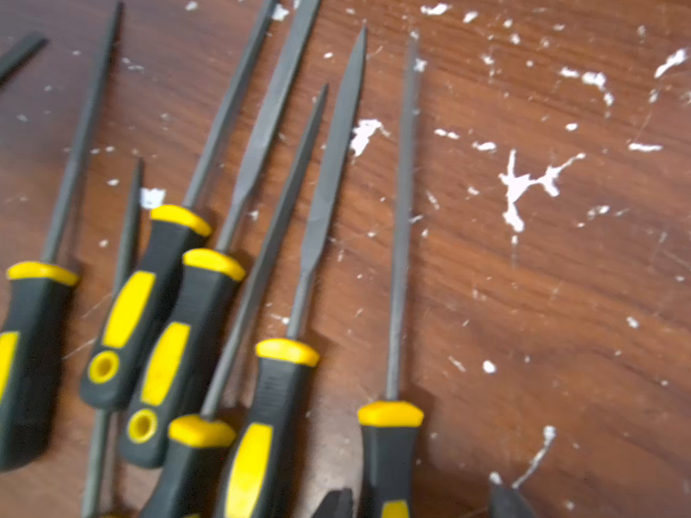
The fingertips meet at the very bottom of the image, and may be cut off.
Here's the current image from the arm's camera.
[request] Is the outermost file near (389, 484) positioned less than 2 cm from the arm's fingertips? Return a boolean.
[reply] true
